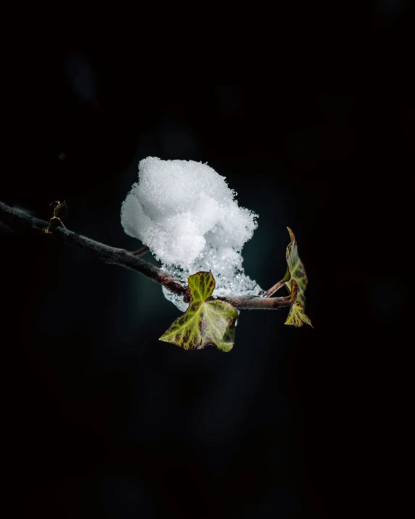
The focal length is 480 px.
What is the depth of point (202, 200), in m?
0.253
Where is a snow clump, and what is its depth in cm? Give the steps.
Position in the image: (191, 223)
Edges: (138, 164), (253, 295)
Apparent size = √((253 − 138)² + (295 − 164)²) = 174 px
Physical size ≈ 9.2 cm
Distance from the camera = focal length × physical size ÷ apparent size = 480 × 9.2 ÷ 174 = 25.4 cm
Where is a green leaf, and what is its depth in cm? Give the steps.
Position in the image: (203, 319)
Edges: (198, 348), (211, 272)
Apparent size = √((211 − 198)² + (348 − 272)²) = 77 px
Physical size ≈ 3.5 cm
Distance from the camera = focal length × physical size ÷ apparent size = 480 × 3.5 ÷ 77 = 21.8 cm
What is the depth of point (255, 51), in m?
0.347
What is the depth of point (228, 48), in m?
0.340
